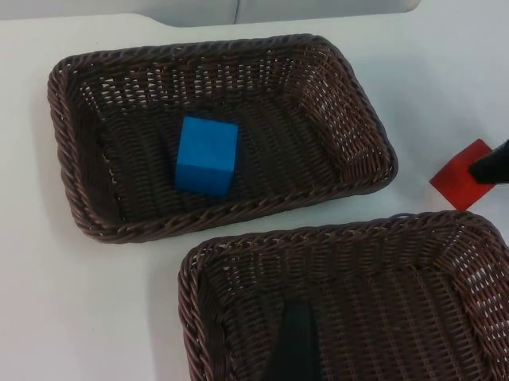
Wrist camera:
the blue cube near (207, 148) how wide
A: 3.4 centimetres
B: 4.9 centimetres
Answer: B: 4.9 centimetres
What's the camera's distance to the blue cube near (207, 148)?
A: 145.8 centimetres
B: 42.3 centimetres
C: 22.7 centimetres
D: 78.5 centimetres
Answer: B: 42.3 centimetres
